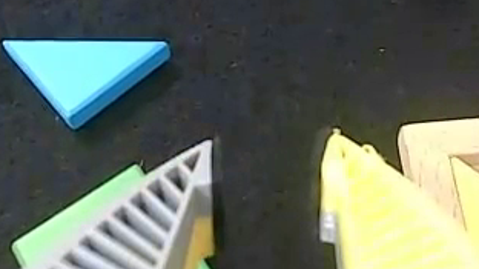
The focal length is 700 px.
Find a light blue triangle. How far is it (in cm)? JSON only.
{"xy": [82, 76], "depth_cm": 16.5}
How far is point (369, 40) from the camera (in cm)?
17.7
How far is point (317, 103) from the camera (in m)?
0.168
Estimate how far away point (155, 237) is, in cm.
10.8
